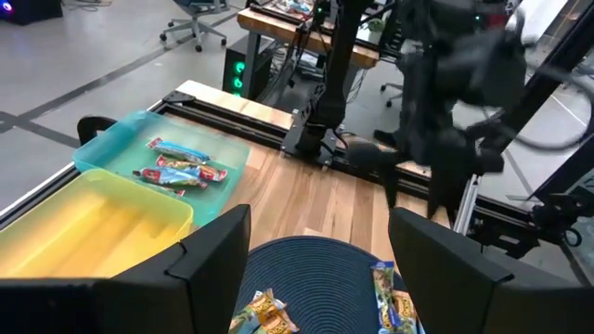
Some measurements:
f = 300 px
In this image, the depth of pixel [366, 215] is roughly 26 inches.
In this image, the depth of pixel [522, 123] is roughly 24 inches.
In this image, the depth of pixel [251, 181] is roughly 26 inches.
